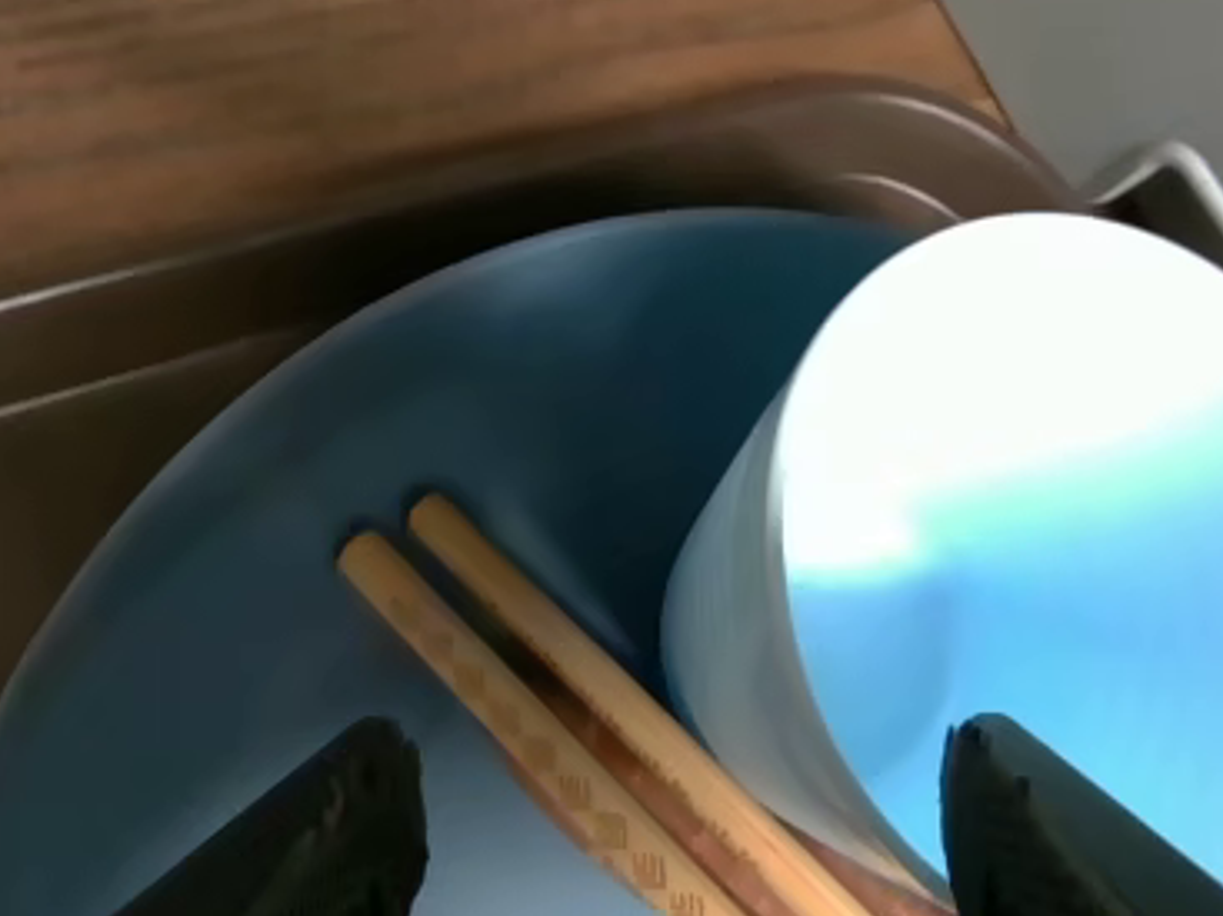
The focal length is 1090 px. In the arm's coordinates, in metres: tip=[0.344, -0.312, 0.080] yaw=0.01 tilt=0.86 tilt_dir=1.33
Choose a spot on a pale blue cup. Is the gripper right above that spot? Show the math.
Pale blue cup: pixel (1054, 524)
Where the gripper would land: (547, 783)
Error right in the image ≈ 0.068 m
Error up in the image ≈ 0.035 m
Image right, in the arm's axes = (cos(yaw), sin(yaw)) = (cos(0.01), sin(0.01)) = (1.000, 0.010)
Image up, in the arm's axes = (-sin(yaw), cos(yaw)) = (-0.010, 1.000)
Move = error right * image right + error up * image up = 0.068 * (1.000, 0.010) + 0.035 * (-0.010, 1.000) = (0.068, 0.036) m
Goal = tip + move = (0.344, -0.312) + (0.068, 0.036) = (0.412, -0.276) m
Length of the move = sqrt(0.068^2 + 0.036^2) = 0.077 m
Lined up (within 0.02 m)? 0.077 >= 0.02, so no
